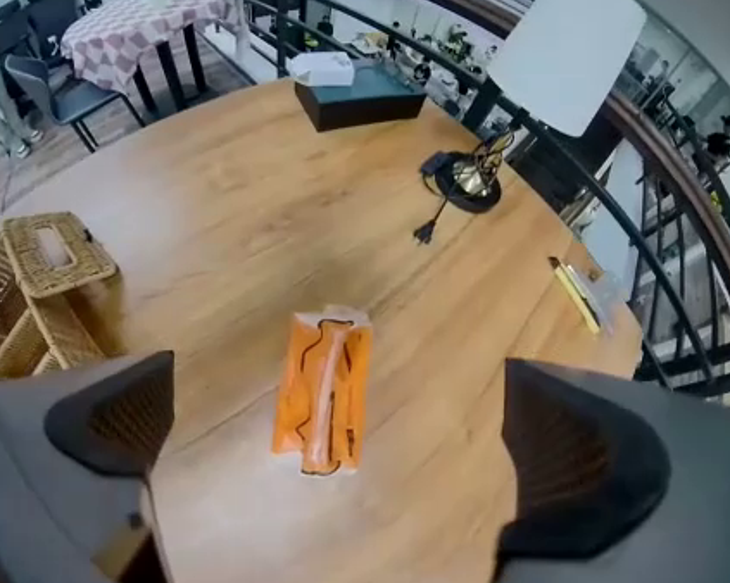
Q1. The spot at 118,47 is how far from the camera, in inches? Answer in a sentence.
A1. The distance from the camera to the spot at 118,47 comes out to 19.0 inches.

Q2. Estimate how far from the lens the spot at 378,302 is. Report lengths in inches. Answer in a sentence.
A2. Relative to the camera, the spot at 378,302 sits at a depth of 14.0 inches.

Q3. The spot at 470,137 vs the spot at 175,157: is the first one nearer the camera? Answer yes or no.
A3. No

Q4. What's farther from the viewpoint: the spot at 289,359 or the spot at 111,121? Answer in a sentence.
A4. Between the spot at 289,359 and the spot at 111,121, the greater distance from the camera belongs to the spot at 111,121.

Q5. What's the depth to the spot at 537,75, in inches? Answer in a sentence.
A5. The range from the camera to the spot at 537,75 is 8.3 inches.

